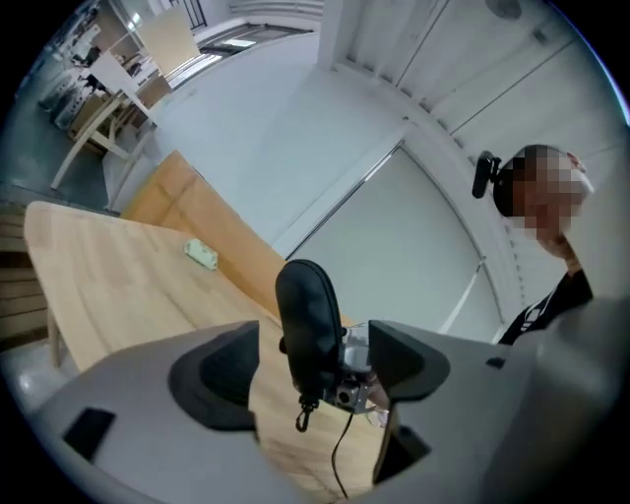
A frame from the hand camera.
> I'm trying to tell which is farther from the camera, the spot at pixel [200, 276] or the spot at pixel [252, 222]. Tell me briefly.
The spot at pixel [252, 222], by depth.
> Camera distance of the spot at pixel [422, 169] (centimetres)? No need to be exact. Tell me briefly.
119 centimetres or so.
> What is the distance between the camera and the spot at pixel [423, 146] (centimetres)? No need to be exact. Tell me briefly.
105 centimetres from the camera.
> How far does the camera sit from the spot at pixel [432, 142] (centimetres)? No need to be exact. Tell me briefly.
I'd estimate 98 centimetres.
